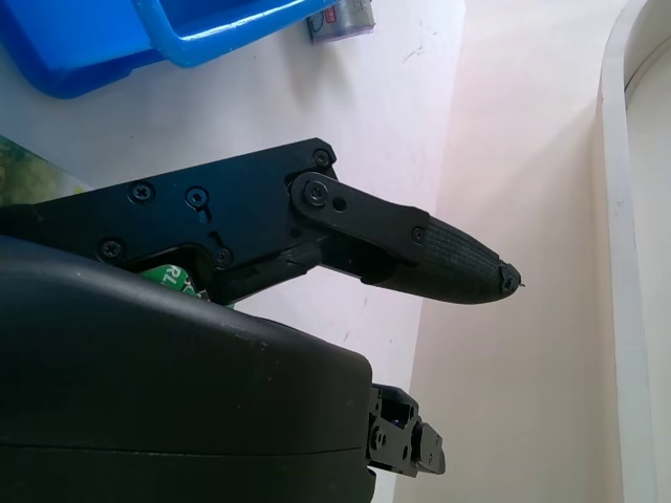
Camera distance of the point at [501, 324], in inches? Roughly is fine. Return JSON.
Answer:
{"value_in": 21}
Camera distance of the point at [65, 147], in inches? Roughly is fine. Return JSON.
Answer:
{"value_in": 7}
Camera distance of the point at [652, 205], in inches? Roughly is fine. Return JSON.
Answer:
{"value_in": 21}
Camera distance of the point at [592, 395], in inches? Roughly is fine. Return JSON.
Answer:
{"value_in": 18}
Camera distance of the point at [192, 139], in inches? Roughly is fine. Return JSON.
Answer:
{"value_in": 9}
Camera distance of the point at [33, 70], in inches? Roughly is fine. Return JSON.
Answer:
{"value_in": 6}
